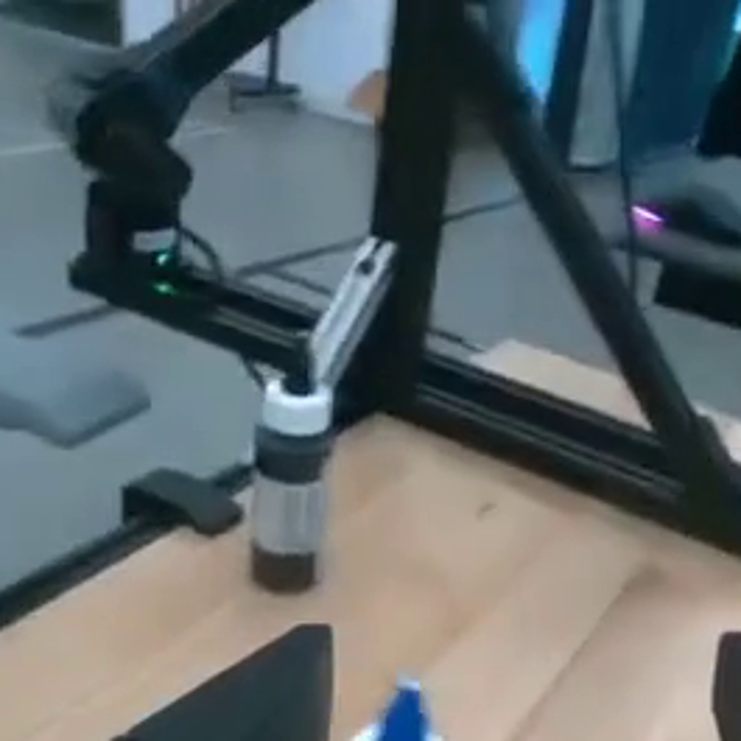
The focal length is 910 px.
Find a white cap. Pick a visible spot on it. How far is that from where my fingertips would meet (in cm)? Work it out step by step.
Where the fingertips would meet: pixel (544, 660), depth: about 10.9 cm
White cap: pixel (292, 415), depth: about 37.5 cm
Forward = object depth - fingertip depth = 37.5 - 10.9 = 26.6 cm
Right of the fingertips: about -7.8 cm
Down from the fingertips: about -5.6 cm
Total distance = sqrt(forward^2 + right^2 + down^2) = sqrt(26.6^2 + (-7.8)^2 + (-5.6)^2) = 28.3 cm
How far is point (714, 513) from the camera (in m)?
0.504
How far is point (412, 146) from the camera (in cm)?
50.3
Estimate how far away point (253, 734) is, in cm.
7.7
